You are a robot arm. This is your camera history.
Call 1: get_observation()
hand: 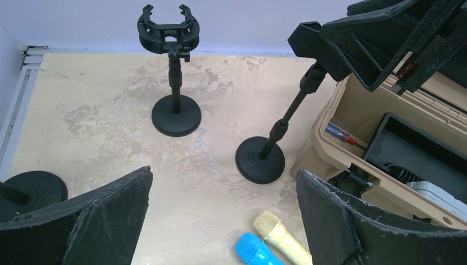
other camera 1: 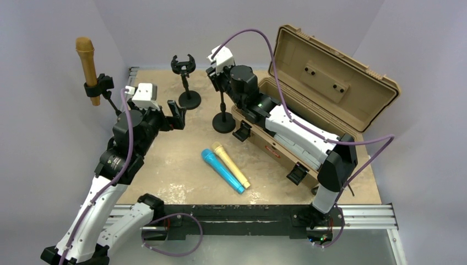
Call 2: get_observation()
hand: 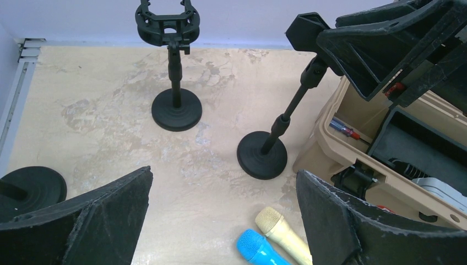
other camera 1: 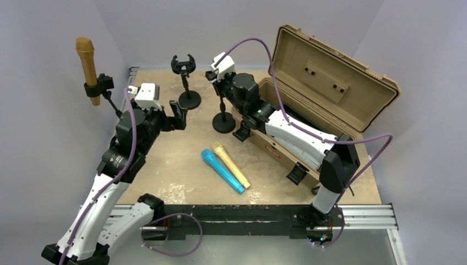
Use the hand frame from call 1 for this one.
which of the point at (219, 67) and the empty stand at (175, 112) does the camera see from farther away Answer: the point at (219, 67)
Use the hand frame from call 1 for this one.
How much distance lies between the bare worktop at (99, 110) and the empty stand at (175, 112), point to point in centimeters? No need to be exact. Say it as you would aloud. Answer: sixteen centimetres
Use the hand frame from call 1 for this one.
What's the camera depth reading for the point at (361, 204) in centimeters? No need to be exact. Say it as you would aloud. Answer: nine centimetres
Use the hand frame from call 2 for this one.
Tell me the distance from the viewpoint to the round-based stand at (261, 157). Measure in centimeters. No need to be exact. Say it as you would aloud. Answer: fifty centimetres
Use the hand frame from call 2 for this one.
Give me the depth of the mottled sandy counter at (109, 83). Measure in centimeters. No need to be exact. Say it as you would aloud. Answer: fifty-three centimetres
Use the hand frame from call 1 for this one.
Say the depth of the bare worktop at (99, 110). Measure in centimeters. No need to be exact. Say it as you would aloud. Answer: fifty-one centimetres
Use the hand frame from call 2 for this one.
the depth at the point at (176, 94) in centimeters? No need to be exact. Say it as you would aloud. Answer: forty-eight centimetres
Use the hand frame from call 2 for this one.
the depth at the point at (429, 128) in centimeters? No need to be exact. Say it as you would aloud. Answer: forty-seven centimetres
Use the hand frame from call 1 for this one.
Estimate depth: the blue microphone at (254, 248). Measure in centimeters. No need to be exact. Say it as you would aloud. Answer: thirty-nine centimetres
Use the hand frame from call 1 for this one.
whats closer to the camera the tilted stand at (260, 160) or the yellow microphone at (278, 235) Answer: the yellow microphone
